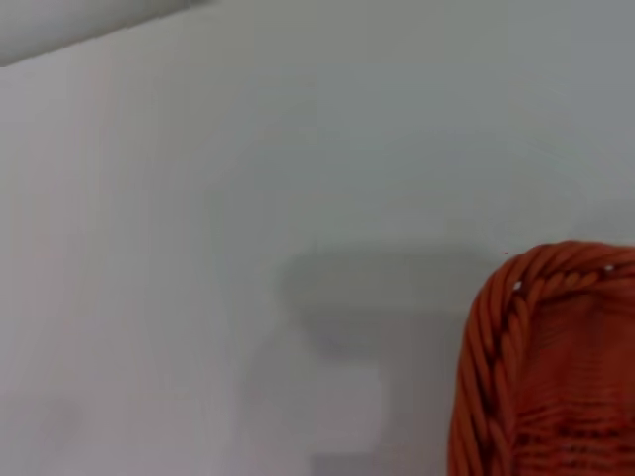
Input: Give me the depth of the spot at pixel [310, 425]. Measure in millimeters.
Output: 256
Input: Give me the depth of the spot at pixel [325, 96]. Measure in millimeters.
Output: 324
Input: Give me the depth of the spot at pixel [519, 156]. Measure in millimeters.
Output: 299
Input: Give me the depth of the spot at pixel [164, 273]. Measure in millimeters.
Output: 291
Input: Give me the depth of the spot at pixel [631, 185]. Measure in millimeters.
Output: 288
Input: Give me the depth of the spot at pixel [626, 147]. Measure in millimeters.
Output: 297
